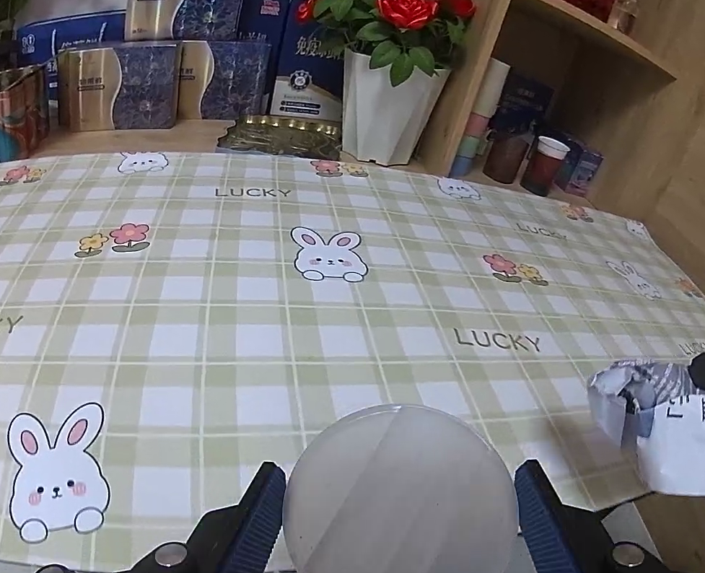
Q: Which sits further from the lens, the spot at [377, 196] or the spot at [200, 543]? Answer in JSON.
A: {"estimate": "spot at [377, 196]"}
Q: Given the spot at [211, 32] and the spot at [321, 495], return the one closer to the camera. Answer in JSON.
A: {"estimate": "spot at [321, 495]"}
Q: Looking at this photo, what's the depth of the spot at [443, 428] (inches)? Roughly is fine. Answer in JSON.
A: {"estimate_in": 5}
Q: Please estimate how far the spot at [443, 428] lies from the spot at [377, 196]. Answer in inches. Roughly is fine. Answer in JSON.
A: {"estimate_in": 19}
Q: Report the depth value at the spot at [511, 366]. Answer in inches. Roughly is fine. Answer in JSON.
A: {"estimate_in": 14}
